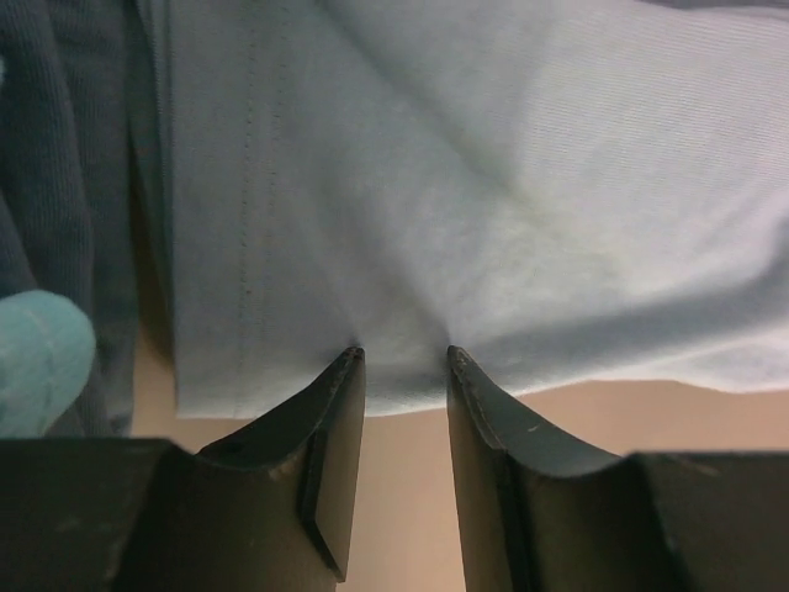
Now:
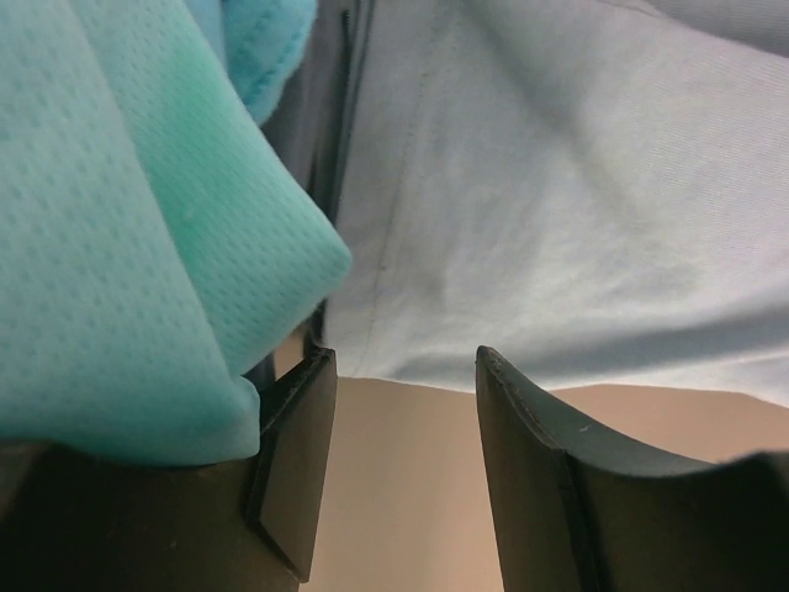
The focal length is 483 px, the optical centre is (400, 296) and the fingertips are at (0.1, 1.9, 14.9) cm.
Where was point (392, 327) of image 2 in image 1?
[270, 361]
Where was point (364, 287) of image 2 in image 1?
[224, 317]
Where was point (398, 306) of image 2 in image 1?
[275, 335]
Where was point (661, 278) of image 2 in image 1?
[574, 267]
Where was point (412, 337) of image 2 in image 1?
[296, 370]
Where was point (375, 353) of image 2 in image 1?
[254, 392]
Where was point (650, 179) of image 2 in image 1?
[537, 167]
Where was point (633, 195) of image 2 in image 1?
[521, 186]
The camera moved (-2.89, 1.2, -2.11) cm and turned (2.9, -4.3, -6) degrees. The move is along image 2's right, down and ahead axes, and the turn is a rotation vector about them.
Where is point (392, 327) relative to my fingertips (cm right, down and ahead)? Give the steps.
In image 1: (270, 361)
Lens distortion: small
Corrected for the turn = (270, 361) rotated by (-2.9, 4.3, 6) degrees = (300, 373)
Disparity in x = 300 − 392 = -92 px
Pixels from centre = 300 − 400 = -100 px
Depth = (focal length × move right − pixels from centre × move ahead) ÷ disparity = (483 × (-2.89) − (-100) × (-2.11)) ÷ (-92) = (-1395.87 − 211) ÷ (-92) = -1606.87 ÷ (-92) = 17.5 cm
Right of the camera = (x − centre x) × depth ÷ focal length = (392 − 400) × 17.5 ÷ 483 = -0.3 cm
Down from the camera = (y − centre y) × depth ÷ focal length = (327 − 296) × 17.5 ÷ 483 = 1.1 cm
From the fingertips = (right, down, depth) − fingertips = (-0.3, 1.1, 17.5) − (0.1, 1.9, 14.9) = (-0.4, -0.8, 2.6) cm
Would closing now pinch that exact spot? no
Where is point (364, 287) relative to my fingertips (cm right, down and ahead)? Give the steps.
In image 1: (224, 317)
Lens distortion: small
Corrected for the turn = (224, 317) rotated by (-2.9, 4.3, 6) degrees = (261, 324)
Disparity in x = 261 − 364 = -103 px
Pixels from centre = 261 − 400 = -139 px
Depth = (focal length × move right − pixels from centre × move ahead) ÷ disparity = (483 × (-2.89) − (-139) × (-2.11)) ÷ (-103) = (-1395.87 − 293.29) ÷ (-103) = -1689.16 ÷ (-103) = 16.4 cm
Right of the camera = (x − centre x) × depth ÷ focal length = (364 − 400) × 16.4 ÷ 483 = -1.2 cm
Down from the camera = (y − centre y) × depth ÷ focal length = (287 − 296) × 16.4 ÷ 483 = -0.3 cm
From the fingertips = (right, down, depth) − fingertips = (-1.2, -0.3, 16.4) − (0.1, 1.9, 14.9) = (-1.3, -2.2, 1.5) cm
Would closing now pinch that exact spot? no
